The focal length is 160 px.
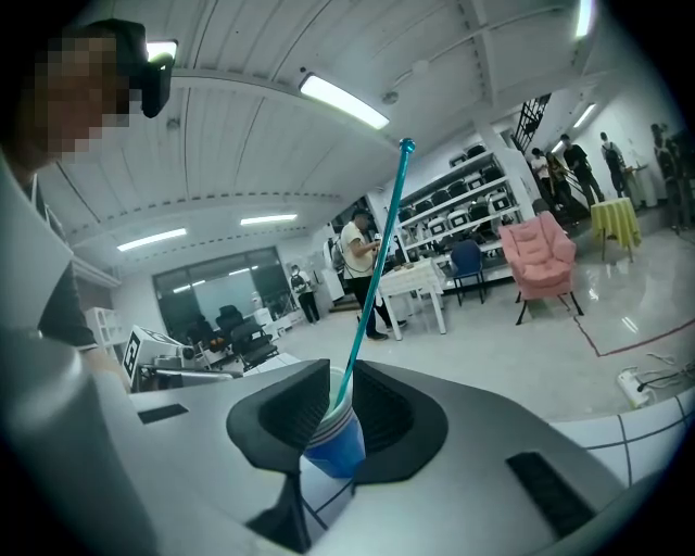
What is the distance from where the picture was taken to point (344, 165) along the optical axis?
8.973ft

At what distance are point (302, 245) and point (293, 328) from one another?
2645mm

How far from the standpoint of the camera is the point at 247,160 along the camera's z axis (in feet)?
5.82

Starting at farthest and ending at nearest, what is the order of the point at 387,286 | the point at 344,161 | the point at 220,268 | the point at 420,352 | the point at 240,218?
1. the point at 220,268
2. the point at 240,218
3. the point at 344,161
4. the point at 387,286
5. the point at 420,352

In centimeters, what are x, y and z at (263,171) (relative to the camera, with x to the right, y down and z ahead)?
(-128.0, -168.8, 213.3)

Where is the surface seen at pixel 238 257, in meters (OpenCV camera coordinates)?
(-3.079, -0.619, 4.221)

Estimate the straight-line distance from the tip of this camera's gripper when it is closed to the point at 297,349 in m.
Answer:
3.10

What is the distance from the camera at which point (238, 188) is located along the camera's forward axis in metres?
2.24

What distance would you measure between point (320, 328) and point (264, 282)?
2.32 m

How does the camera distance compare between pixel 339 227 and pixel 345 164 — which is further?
pixel 339 227

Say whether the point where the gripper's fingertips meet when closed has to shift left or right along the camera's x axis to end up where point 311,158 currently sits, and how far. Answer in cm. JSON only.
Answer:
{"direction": "left", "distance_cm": 54.7}

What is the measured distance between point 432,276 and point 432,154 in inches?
320.59

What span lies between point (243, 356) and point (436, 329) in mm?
2383

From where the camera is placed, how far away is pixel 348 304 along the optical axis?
175.51 inches

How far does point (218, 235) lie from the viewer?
131.35 inches

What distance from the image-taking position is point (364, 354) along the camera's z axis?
1811 millimetres

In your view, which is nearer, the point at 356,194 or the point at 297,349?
the point at 297,349

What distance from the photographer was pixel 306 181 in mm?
2876

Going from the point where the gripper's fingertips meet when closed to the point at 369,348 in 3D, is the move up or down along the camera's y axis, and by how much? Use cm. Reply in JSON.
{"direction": "down", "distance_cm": 78.4}

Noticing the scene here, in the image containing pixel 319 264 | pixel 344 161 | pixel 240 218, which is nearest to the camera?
pixel 344 161

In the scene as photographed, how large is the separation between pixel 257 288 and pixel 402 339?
4.16 m

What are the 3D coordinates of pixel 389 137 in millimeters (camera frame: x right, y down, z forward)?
(719, -2347, 2171)

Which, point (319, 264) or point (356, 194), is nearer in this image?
point (356, 194)

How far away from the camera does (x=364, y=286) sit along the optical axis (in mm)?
2045

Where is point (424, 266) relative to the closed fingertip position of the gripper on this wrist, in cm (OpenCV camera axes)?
(76.7, -17.8, 139.9)

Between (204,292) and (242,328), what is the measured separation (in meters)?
2.71

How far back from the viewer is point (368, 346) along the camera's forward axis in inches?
76.75
